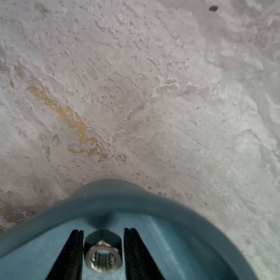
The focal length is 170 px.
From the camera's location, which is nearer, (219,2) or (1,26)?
(1,26)

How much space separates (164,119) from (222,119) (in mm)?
39

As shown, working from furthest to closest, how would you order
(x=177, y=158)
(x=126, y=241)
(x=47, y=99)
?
(x=177, y=158)
(x=47, y=99)
(x=126, y=241)

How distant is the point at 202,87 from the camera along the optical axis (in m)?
0.12

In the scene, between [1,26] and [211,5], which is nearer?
[1,26]

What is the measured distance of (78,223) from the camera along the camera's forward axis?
10.1 centimetres

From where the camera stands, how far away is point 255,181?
134 mm

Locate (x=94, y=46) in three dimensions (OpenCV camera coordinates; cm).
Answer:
(-3.1, -5.9, 10.7)

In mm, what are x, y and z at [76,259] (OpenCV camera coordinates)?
(-29, 51, 71)

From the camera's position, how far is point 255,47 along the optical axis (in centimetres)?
13.0

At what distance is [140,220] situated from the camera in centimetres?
11.1

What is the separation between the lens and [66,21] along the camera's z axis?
10.3cm

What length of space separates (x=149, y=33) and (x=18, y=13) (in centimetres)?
8.9

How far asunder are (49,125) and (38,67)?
0.04 metres

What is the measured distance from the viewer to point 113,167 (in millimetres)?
114

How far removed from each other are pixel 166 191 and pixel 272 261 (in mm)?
88

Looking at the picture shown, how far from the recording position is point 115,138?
0.11m

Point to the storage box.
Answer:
(114, 194)
